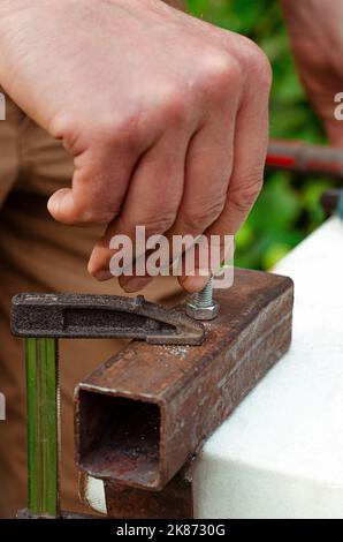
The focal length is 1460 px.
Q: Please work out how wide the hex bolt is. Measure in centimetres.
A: 1.4
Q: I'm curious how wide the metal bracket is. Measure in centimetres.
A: 1.8
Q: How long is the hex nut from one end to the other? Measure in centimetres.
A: 1.5
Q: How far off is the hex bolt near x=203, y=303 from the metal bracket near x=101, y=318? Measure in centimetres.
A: 5.1
